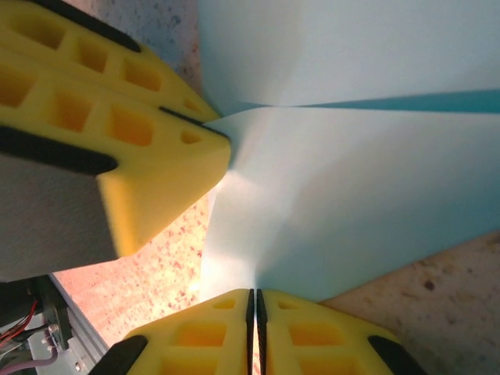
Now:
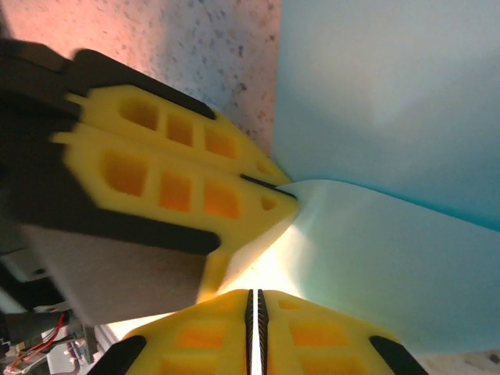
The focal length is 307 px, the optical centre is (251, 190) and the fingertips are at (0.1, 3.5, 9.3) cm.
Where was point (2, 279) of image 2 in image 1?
out of view
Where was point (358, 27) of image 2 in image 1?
out of view
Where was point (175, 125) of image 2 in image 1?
[86, 50]
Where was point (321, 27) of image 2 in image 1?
out of view
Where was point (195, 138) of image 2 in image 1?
[109, 66]
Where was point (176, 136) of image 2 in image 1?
[88, 62]
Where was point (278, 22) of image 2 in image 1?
out of view
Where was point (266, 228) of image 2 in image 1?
[181, 158]
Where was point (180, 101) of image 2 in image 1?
[94, 28]
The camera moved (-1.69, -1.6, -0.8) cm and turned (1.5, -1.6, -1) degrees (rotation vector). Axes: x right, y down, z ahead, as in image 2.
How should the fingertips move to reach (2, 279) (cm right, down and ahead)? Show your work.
Match in image 1: out of view, so can't triangulate
Depth ≈ 7.7 cm
Right of the camera = (x − centre x) × depth / focal length = (2 − 251) × 7.7 / 307 = -6.2 cm
Down from the camera = (y − centre y) × depth / focal length = (279 − 190) × 7.7 / 307 = 2.2 cm
Offset = (right, down, depth) − fingertips = (-6.2, 2.2, 7.7) − (0.1, 3.5, 9.3) = (-6.3, -1.3, -1.6) cm
Between the fingers? no
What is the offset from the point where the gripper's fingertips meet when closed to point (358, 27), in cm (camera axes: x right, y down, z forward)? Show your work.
Match in image 1: out of view, so can't triangulate
Depth ≈ 7.5 cm
Right of the camera = (x − centre x) × depth / focal length = (358 − 251) × 7.5 / 307 = 2.6 cm
Down from the camera = (y − centre y) × depth / focal length = (27 − 190) × 7.5 / 307 = -4.0 cm
Offset = (right, down, depth) − fingertips = (2.6, -4.0, 7.5) − (0.1, 3.5, 9.3) = (2.5, -7.5, -1.8) cm
Between the fingers? no
